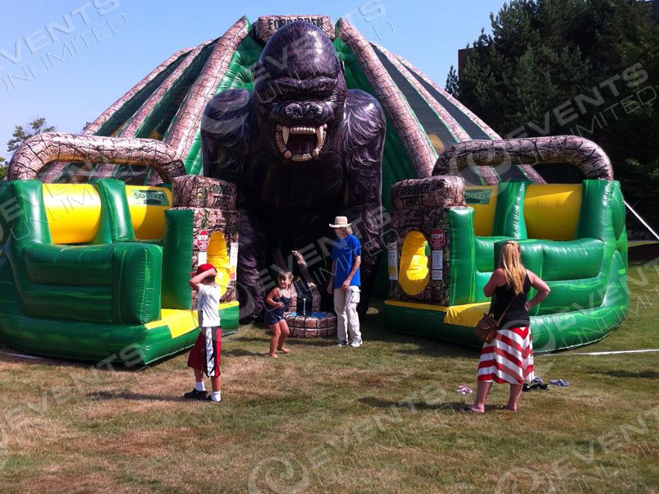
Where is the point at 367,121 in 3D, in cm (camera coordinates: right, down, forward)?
(44, -148, 727)

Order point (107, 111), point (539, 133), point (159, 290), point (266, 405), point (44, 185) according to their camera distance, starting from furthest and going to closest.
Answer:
1. point (539, 133)
2. point (107, 111)
3. point (44, 185)
4. point (159, 290)
5. point (266, 405)

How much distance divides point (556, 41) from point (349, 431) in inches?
954

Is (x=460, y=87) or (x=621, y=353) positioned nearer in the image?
(x=621, y=353)

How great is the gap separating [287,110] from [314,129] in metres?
0.34

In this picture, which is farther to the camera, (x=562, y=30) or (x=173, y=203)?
(x=562, y=30)

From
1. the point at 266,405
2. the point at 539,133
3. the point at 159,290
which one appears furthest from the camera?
the point at 539,133

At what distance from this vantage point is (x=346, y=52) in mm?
11335

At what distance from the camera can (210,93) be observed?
1050cm

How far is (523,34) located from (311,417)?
22948 mm

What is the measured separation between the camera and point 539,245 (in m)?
6.38

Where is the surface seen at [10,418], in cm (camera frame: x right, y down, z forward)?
(-215, 115, 409)

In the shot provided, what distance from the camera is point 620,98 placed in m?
19.3

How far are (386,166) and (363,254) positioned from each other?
323 centimetres

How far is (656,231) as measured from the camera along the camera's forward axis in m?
18.9

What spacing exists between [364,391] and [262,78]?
336 centimetres

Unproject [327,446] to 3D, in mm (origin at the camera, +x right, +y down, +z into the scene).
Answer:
(-10, 1176, 3629)

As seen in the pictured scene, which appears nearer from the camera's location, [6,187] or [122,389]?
[122,389]

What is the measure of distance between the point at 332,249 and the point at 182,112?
454 cm

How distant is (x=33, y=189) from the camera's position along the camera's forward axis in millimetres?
6240

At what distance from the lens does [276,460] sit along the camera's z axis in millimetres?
3406

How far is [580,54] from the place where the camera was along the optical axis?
76.7 ft

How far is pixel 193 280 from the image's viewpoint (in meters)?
4.60
